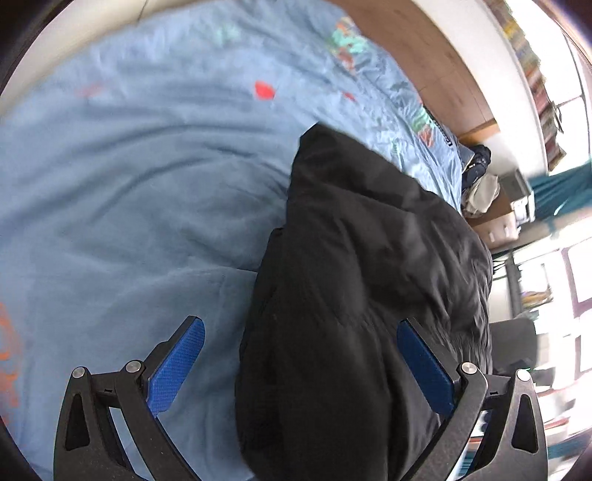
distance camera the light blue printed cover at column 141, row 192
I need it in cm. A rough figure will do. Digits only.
15

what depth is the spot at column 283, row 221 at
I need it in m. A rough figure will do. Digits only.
0.23

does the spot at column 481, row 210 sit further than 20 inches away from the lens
yes

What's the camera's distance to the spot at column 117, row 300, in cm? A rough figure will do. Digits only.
12

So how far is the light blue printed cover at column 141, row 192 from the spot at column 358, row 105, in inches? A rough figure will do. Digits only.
21

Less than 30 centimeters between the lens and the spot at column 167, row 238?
yes

